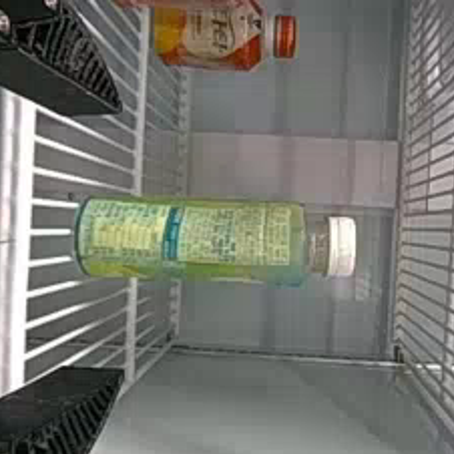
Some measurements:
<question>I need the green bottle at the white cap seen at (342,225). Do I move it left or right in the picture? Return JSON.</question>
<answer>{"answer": "right"}</answer>
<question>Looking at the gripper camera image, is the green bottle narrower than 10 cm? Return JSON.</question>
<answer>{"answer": true}</answer>
